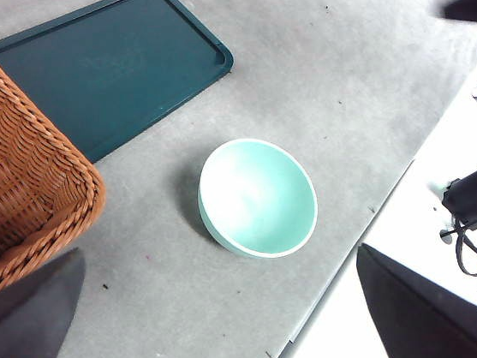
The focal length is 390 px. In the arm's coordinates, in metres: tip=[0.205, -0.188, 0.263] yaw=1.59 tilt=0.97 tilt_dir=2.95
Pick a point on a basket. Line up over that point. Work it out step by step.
Basket: pixel (38, 192)
Where the gripper would land: (140, 356)
Gap right in the image ≈ -0.103 m
Gap up in the image ≈ 0.122 m
Image right, in the arm's axes = (cos(yaw), sin(yaw)) = (cos(1.59), sin(1.59)) = (-0.019, 1.000)
Image up, in the arm's axes = (-sin(yaw), cos(yaw)) = (-1.000, -0.019)
Move = gap right × image right + gap up × image up = -0.103 × (-0.019, 1.000) + 0.122 × (-1.000, -0.019) = (-0.120, -0.105) m
Goal = tip + move = (0.205, -0.188) + (-0.120, -0.105) = (0.085, -0.293) m
Length of the move = √((-0.120)² + (-0.105)²) = 0.159 m
Lined up to begin with (within 0.02 m)? 0.159 ≥ 0.02, so no
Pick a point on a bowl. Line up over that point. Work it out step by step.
Bowl: pixel (256, 192)
Where the gripper would land: (140, 356)
Gap right in the image ≈ 0.109 m
Gap up in the image ≈ 0.166 m
Image right, in the arm's axes = (cos(yaw), sin(yaw)) = (cos(1.59), sin(1.59)) = (-0.019, 1.000)
Image up, in the arm's axes = (-sin(yaw), cos(yaw)) = (-1.000, -0.019)
Move = gap right × image right + gap up × image up = 0.109 × (-0.019, 1.000) + 0.166 × (-1.000, -0.019) = (-0.168, 0.106) m
Goal = tip + move = (0.205, -0.188) + (-0.168, 0.106) = (0.037, -0.082) m
Length of the move = √((-0.168)² + 0.106²) = 0.199 m
Lined up to begin with (within 0.02 m)? 0.199 ≥ 0.02, so no
